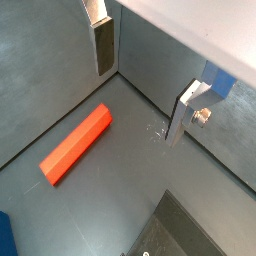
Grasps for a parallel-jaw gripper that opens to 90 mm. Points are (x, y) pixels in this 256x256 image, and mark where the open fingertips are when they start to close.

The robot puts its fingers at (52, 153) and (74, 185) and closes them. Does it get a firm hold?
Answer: No

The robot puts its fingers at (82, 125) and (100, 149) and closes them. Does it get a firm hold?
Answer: Yes

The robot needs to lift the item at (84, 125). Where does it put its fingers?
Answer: [[72, 130], [85, 172]]

